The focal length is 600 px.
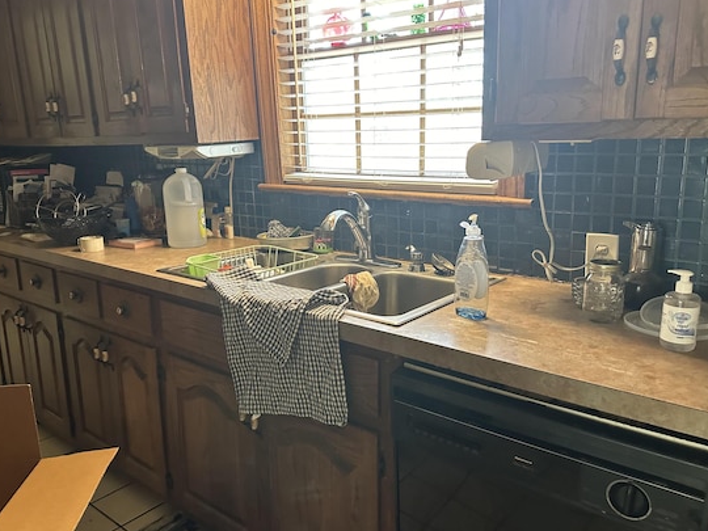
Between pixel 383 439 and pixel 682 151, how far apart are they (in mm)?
948

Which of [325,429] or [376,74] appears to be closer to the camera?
[325,429]

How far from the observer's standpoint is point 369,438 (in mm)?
1368

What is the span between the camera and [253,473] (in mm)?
1687

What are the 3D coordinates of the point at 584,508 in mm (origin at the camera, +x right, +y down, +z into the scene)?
(391, 413, 1031)

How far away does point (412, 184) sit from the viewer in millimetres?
1927

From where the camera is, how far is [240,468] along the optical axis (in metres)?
1.72

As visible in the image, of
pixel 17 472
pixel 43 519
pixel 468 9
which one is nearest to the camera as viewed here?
pixel 43 519

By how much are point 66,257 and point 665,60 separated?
76.8 inches

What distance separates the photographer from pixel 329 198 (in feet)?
7.05

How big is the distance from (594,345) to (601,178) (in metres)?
0.53

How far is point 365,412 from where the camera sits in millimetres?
1367

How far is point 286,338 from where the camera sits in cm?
140

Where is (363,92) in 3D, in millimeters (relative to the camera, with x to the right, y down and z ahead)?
(32, -580, 2018)

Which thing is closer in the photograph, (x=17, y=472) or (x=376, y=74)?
(x=17, y=472)

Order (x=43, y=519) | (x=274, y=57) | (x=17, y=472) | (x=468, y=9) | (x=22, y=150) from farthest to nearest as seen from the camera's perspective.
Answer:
(x=22, y=150), (x=274, y=57), (x=468, y=9), (x=17, y=472), (x=43, y=519)

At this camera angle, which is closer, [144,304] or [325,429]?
[325,429]

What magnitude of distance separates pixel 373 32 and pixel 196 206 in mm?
936

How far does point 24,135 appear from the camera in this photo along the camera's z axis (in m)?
2.97

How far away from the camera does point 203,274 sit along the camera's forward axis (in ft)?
6.11

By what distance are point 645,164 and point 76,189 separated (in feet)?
9.06

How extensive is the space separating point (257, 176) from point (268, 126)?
20cm

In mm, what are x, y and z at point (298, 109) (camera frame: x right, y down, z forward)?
(-206, -575, 2214)
